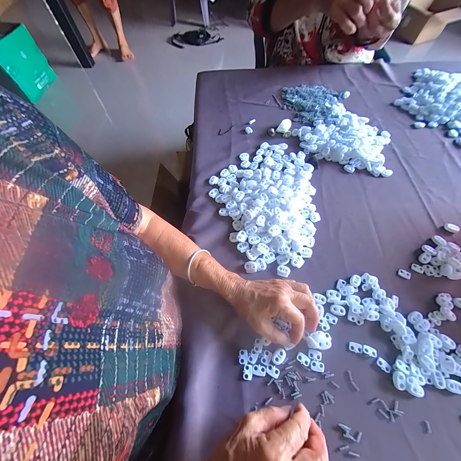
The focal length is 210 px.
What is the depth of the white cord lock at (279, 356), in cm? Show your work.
Endpoints: (278, 348), (278, 365)
Real size ≈ 2.4 cm
Size in pixels = 365 − 348 = 17 px
Depth = focal length × real size / size in pixels = 210 × 2.4 / 17 = 29.6 cm
